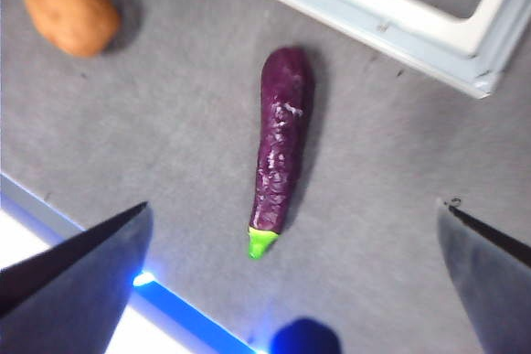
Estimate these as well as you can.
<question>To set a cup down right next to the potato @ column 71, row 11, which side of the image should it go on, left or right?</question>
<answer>left</answer>
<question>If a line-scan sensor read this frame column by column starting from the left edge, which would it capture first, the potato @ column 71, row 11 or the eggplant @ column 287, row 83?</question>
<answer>the potato</answer>
